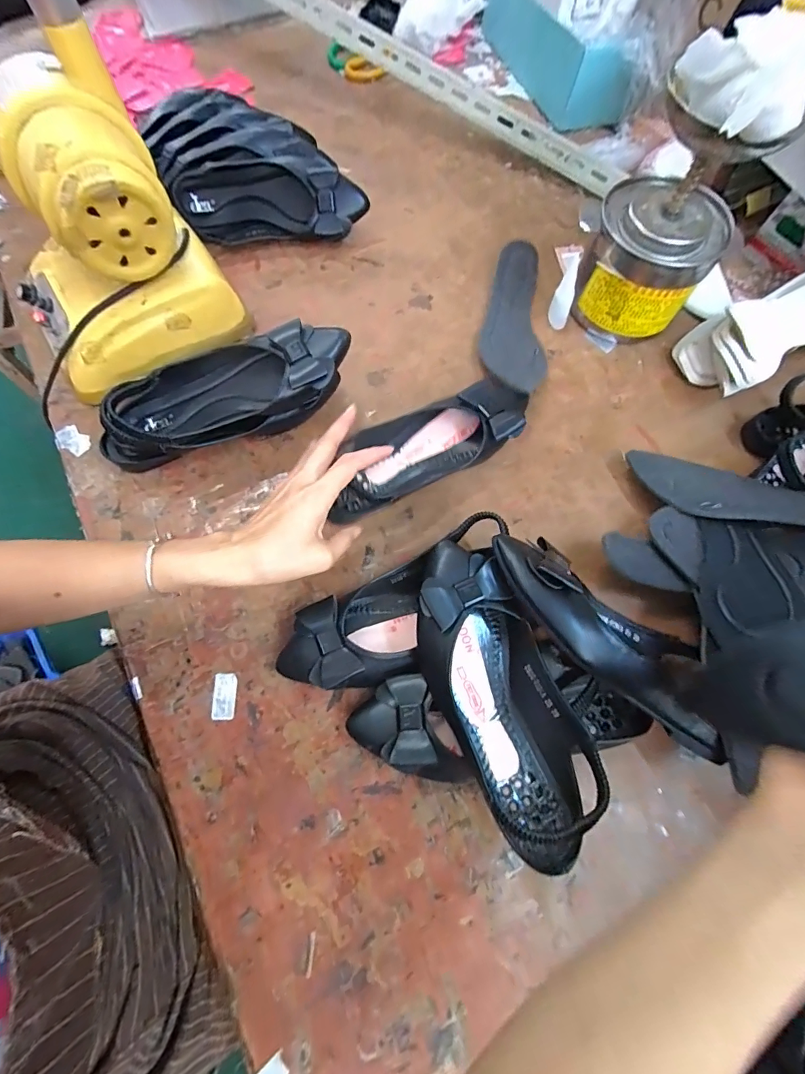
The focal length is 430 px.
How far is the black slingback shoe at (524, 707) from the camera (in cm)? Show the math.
Edge pixels: (429, 556), (578, 852)
Actual size across the line of sight ≈ 28.3 cm
Size in the image = √((578 - 429)² + (852 - 556)²) = 331 px
Depth = focal length × actual size / size in the image = 430 × 28.3 / 331 = 36.8 cm
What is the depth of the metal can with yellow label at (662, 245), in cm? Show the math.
Edge pixels: (694, 169), (575, 319)
Actual size across the line of sight ≈ 22.0 cm
Size in the image = √((694 - 575)² + (319 - 169)²) = 191 px
Depth = focal length × actual size / size in the image = 430 × 22.0 / 191 = 49.5 cm
